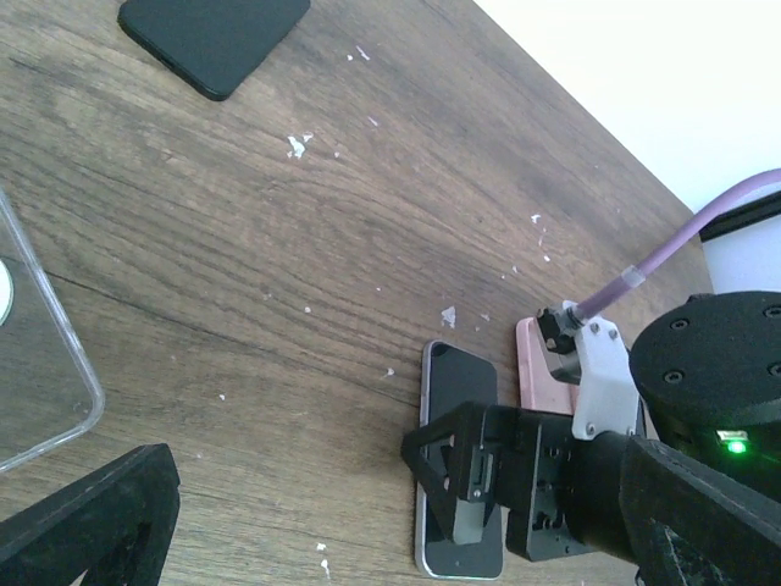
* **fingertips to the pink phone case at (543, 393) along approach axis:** 26.1 centimeters.
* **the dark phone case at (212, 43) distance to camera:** 29.8 centimeters.
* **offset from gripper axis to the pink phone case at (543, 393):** Right by 12.5 centimeters, then down by 17.2 centimeters.
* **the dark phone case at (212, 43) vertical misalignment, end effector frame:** Up by 9.1 centimeters.
